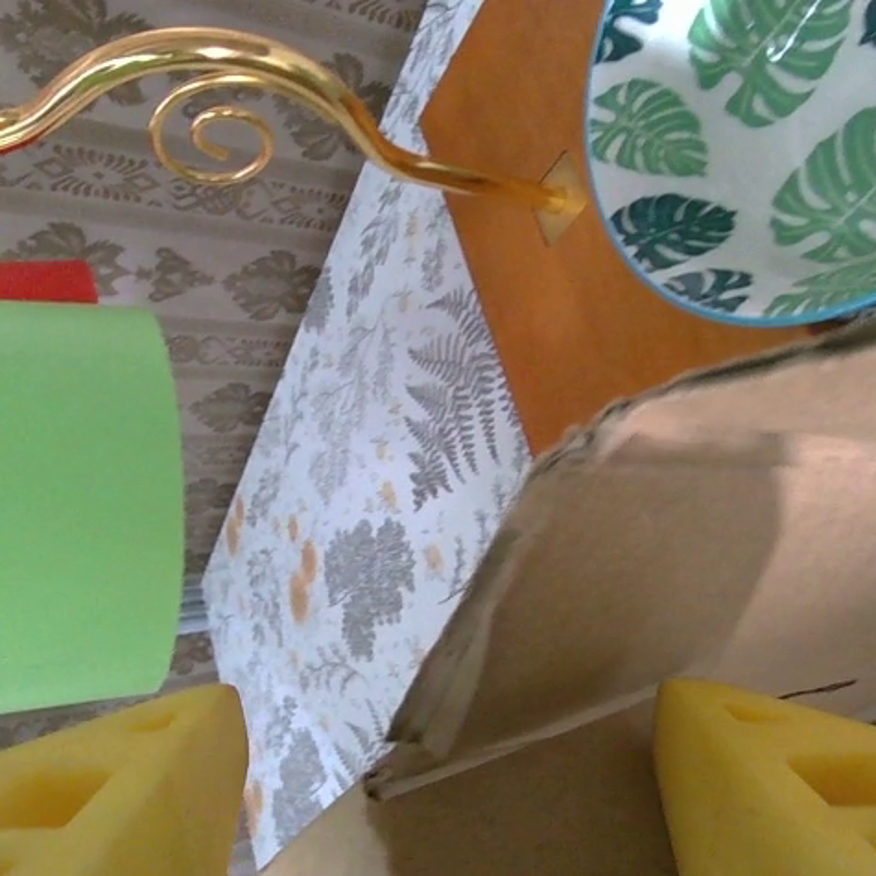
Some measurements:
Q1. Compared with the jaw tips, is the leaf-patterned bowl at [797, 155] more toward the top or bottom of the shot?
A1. top

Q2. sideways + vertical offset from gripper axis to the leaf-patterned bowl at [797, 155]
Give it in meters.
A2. right by 0.097 m, then up by 0.060 m

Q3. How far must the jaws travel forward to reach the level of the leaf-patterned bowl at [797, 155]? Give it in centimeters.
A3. 13.8 cm

